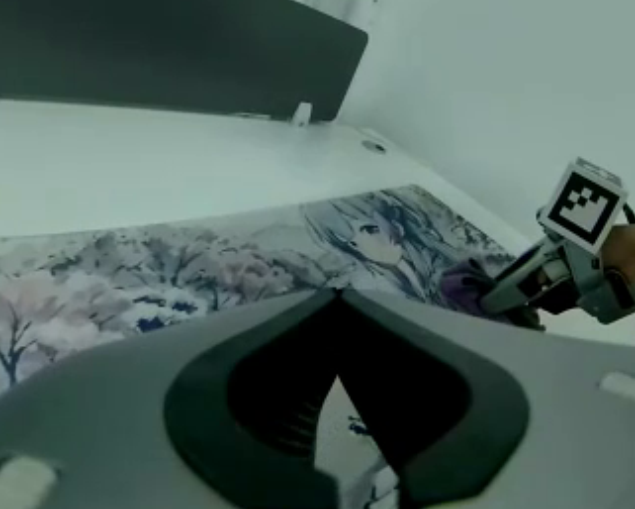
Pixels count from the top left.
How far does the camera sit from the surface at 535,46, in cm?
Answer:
46.6 cm.
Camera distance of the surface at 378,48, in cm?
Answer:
70.9 cm.
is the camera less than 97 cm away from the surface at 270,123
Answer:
Yep.
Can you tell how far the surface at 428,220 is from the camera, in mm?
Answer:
504 mm.
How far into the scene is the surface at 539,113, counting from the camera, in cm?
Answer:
52.7 cm.
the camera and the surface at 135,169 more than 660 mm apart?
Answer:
Nope.
